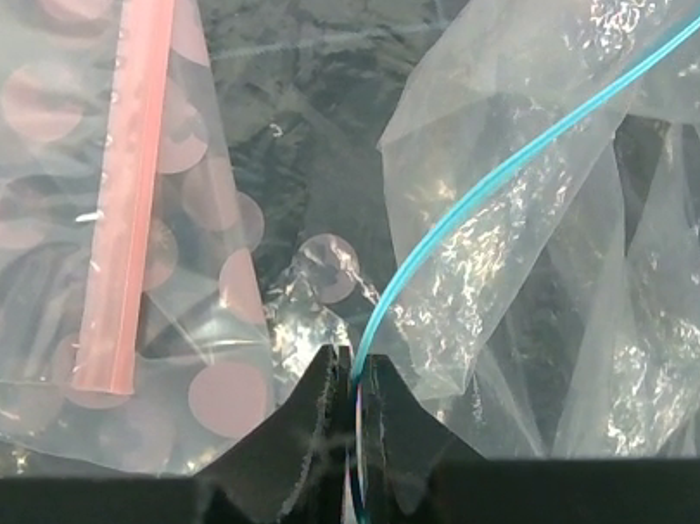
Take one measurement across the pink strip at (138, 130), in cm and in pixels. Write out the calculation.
Actual size ≈ 1.6 cm
Edges: (108, 127), (159, 132)
Size in pixels = √((159 - 108)² + (132 - 127)²) = 51 px
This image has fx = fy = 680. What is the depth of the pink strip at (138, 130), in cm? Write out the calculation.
Depth = focal length × actual size / size in pixels = 680 × 1.6 / 51 = 21.3 cm
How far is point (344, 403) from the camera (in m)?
0.12
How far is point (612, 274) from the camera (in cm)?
29.9
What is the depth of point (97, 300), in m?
0.20
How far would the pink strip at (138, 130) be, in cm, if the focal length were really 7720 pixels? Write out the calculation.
Depth = focal length × actual size / size in pixels = 7720 × 1.6 / 51 = 242.2 cm
